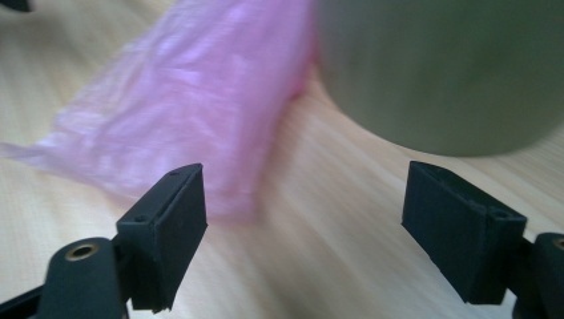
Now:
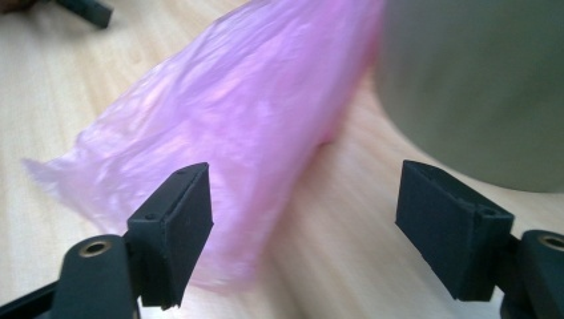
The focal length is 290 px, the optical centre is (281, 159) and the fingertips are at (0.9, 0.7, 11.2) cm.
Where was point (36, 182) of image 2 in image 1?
[14, 160]
